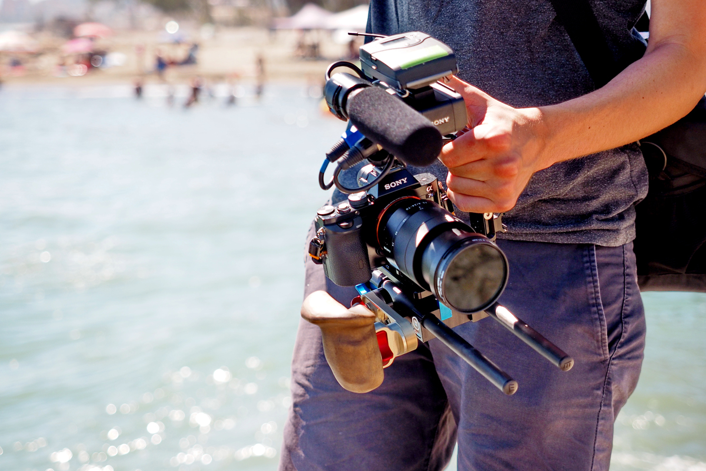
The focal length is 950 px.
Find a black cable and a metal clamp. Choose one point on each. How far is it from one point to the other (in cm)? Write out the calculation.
Black cable: pixel (366, 186), depth ~ 95.2 cm
Metal clamp: pixel (389, 328), depth ~ 95.8 cm
Gap in the image plane ~ 14.5 cm
Depth gap = 95.8 - 95.2 = 0.6 cm
Total distance = sqrt(gap in the image plane**2 + depth gap**2) = sqrt(14.5**2 + 0.6**2) = 14.5 cm
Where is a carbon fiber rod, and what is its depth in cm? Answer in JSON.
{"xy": [469, 354], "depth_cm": 84.3}
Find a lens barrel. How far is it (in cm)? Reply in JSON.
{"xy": [442, 254], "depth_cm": 87.2}
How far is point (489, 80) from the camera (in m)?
1.08
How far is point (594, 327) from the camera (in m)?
1.03
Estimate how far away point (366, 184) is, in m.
0.96
